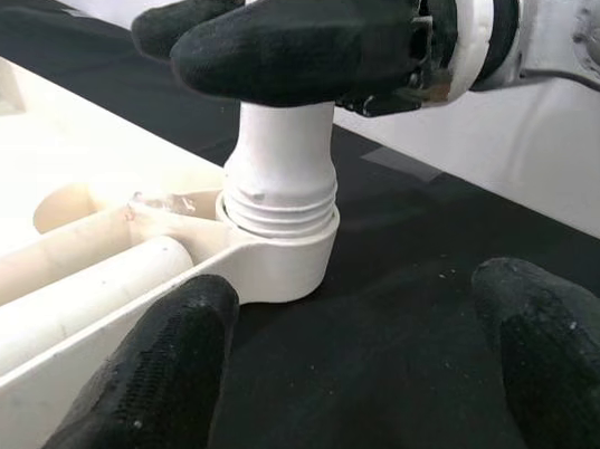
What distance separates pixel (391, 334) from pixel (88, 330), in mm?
133mm
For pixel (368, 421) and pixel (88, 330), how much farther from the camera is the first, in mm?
32mm
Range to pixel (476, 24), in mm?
168mm
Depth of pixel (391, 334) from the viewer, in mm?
217mm
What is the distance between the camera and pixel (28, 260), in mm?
177mm
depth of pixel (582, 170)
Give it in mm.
313mm
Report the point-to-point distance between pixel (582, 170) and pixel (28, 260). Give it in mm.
336mm
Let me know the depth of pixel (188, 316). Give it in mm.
81mm
